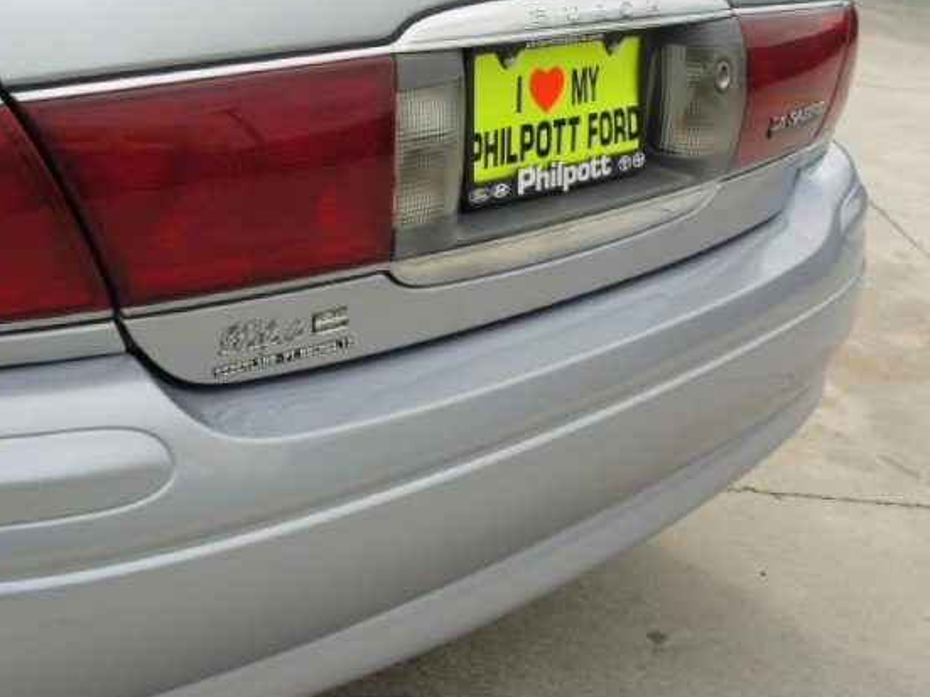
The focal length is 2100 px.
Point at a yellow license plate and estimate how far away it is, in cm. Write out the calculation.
Pixel: (552, 118)
Edges: (466, 172), (637, 71)
Apparent span = sqrt((637 - 466)^2 + (172 - 71)^2) = 199 px
Actual span: about 19.3 cm
Depth = focal length * actual span / apparent span = 2100 * 19.3 / 199 = 203.7 cm
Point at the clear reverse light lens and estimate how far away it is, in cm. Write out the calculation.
Pixel: (429, 152)
Edges: (421, 225), (436, 85)
Apparent span = sqrt((436 - 421)^2 + (225 - 85)^2) = 141 px
Actual span: about 13.0 cm
Depth = focal length * actual span / apparent span = 2100 * 13.0 / 141 = 193.6 cm
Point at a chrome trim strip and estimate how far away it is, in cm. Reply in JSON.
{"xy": [454, 32], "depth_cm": 192.2}
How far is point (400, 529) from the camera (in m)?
1.93
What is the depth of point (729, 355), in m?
2.23
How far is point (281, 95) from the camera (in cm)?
183.6
